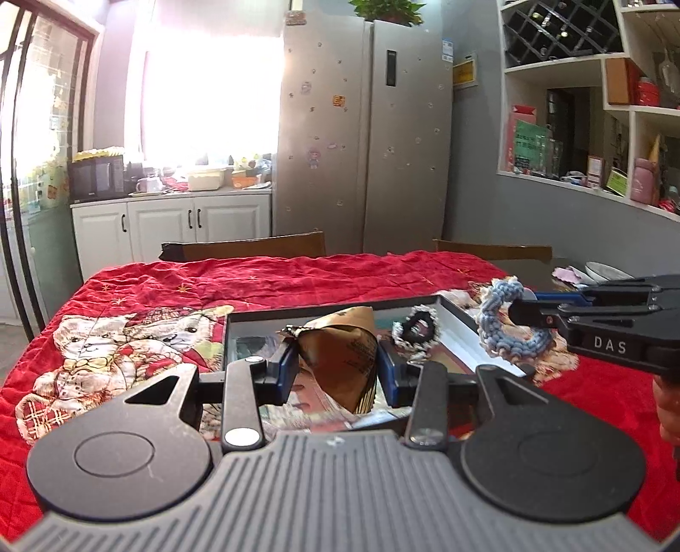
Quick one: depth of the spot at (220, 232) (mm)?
Estimated at 1788 millimetres.
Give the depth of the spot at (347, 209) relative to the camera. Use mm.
Roughly 1550 millimetres from the viewpoint.
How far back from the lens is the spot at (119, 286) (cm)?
About 51.4 centimetres.
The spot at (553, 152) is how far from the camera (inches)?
Around 42.3 inches.
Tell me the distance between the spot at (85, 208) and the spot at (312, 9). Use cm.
Roughly 208.5 centimetres in a straight line.
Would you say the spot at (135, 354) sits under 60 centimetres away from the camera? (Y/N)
Y
